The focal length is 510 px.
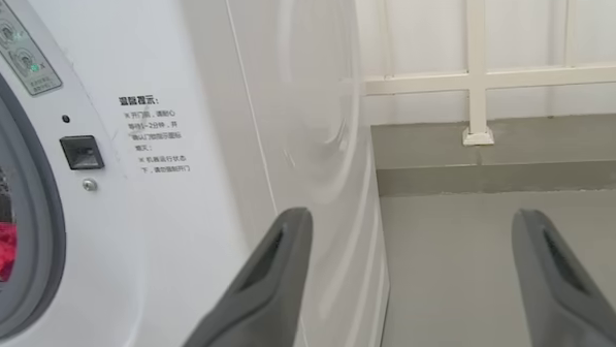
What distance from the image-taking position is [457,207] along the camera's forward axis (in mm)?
1143

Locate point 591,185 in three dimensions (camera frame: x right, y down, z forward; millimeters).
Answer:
(653, 26, 1086)

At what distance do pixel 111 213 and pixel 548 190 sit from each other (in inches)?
40.51

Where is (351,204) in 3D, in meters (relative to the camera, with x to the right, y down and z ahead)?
(0.053, 0.038, 0.628)

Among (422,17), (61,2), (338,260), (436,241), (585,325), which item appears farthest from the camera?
(422,17)

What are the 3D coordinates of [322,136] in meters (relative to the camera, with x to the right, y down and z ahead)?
(0.014, -0.037, 0.513)

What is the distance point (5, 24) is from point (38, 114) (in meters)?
0.055

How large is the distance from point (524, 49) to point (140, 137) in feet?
3.802

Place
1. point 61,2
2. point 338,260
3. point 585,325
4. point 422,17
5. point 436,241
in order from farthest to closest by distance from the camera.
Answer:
point 422,17
point 436,241
point 338,260
point 61,2
point 585,325

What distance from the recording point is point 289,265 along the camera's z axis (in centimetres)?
9.3

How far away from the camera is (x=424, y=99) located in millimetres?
1362

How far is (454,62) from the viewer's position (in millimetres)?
1279

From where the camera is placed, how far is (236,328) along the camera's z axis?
7.9 cm

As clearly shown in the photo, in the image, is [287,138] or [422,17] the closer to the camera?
[287,138]

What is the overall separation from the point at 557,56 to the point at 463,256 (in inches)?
24.33

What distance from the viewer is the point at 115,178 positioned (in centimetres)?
35.2

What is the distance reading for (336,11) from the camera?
1.925 feet

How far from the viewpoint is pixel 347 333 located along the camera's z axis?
57.6 cm

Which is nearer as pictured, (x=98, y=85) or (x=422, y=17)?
(x=98, y=85)

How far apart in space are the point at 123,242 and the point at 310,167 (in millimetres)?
166

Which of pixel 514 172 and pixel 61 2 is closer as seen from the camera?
pixel 61 2

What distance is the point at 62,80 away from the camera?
1.084 feet

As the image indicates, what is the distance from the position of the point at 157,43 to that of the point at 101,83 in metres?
0.043
